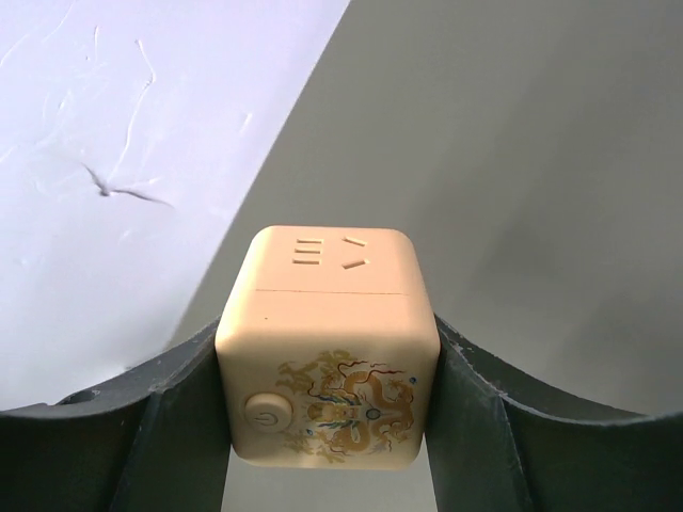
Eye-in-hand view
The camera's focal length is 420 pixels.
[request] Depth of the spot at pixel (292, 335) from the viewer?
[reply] 9.8 centimetres.
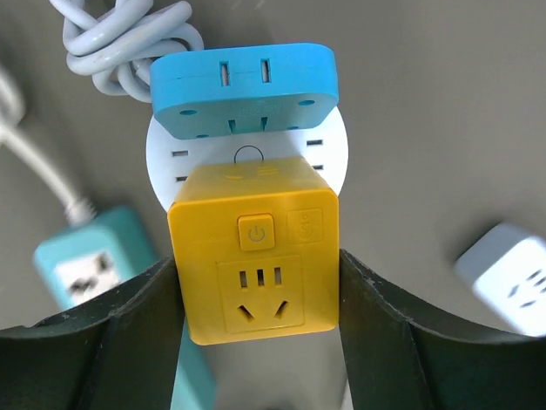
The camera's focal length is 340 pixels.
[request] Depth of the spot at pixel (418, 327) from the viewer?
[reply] 6.9 centimetres.
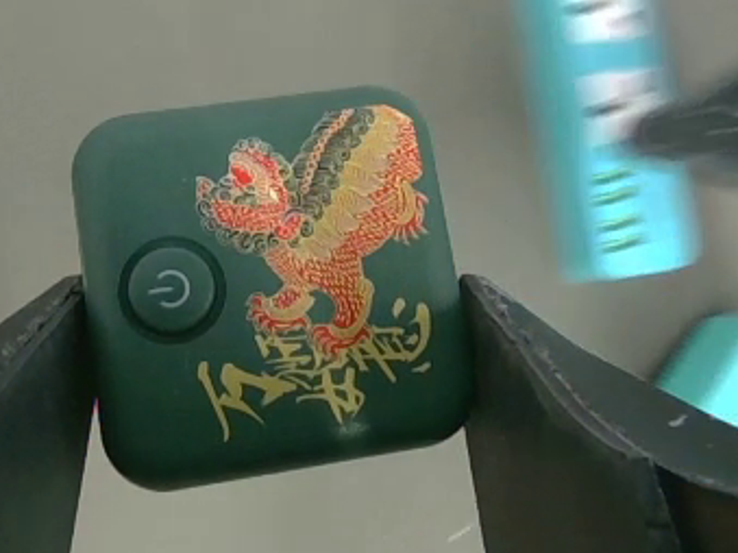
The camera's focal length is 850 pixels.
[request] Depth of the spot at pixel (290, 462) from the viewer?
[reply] 12.5 centimetres.
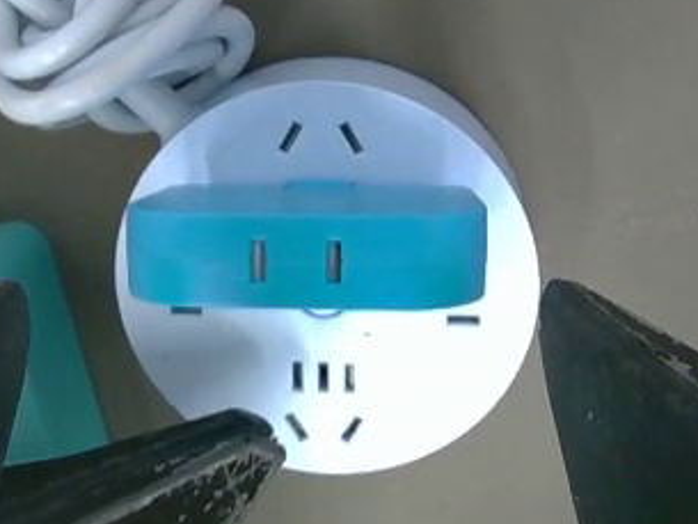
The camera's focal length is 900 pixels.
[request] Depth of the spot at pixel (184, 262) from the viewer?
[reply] 15.2 centimetres.
